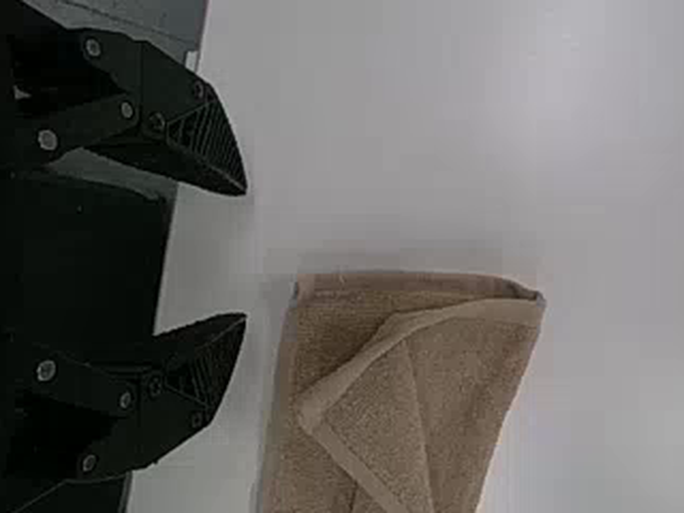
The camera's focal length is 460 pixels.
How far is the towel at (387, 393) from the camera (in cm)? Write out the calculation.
Real span ≈ 13.9 cm
Endpoints: (276, 393), (514, 393)
Span in pixels = 514 − 276 = 238 px
Distance from the camera = focal length × real span / span in pixels = 460 × 13.9 / 238 = 26.9 cm
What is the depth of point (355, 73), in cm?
22.0
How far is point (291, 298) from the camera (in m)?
0.233
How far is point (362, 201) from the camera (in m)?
0.237
